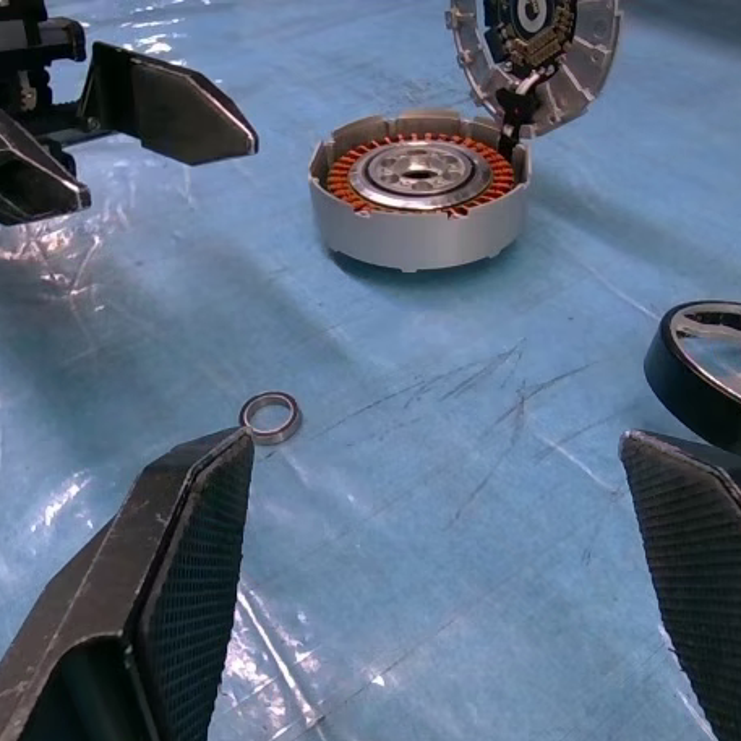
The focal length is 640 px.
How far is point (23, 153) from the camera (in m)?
0.146
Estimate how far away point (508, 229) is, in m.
0.251
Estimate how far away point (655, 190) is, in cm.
31.2
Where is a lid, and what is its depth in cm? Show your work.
Pixel: (552, 47)
Endpoints: (462, 68), (610, 68)
Size in pixels = 610 − 462 = 148 px
Actual size ≈ 6.3 cm
Distance from the camera = focal length × actual size ÷ size in pixels = 640 × 6.3 ÷ 148 = 27.2 cm
